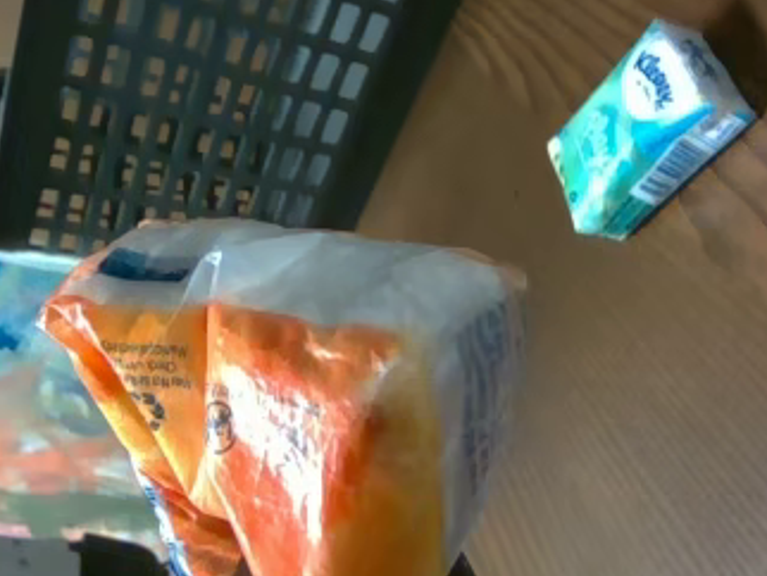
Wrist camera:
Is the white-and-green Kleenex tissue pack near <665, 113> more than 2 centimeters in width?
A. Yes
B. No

A.

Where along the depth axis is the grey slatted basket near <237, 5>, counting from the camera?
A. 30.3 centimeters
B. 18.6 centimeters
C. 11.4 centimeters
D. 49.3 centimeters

D.

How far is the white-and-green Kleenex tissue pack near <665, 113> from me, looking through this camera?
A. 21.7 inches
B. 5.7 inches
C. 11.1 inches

C.

